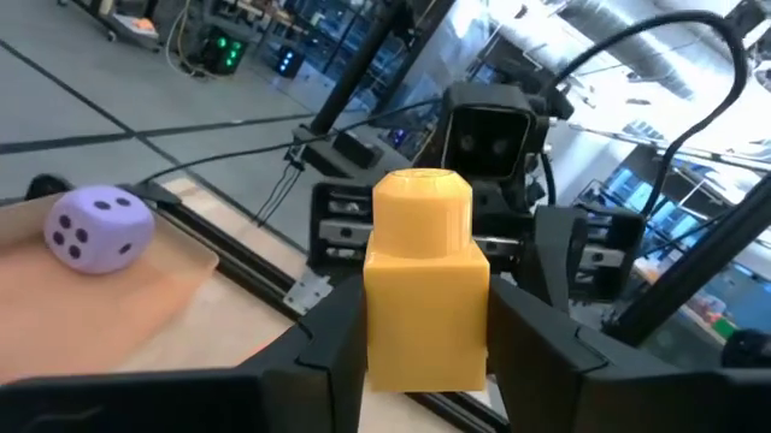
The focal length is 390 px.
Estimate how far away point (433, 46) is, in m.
0.848
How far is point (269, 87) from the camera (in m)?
5.163
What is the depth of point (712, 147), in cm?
392.0
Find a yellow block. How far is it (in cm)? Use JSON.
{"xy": [427, 266], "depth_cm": 9.6}
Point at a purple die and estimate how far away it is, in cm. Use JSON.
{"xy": [100, 223], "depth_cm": 43.9}
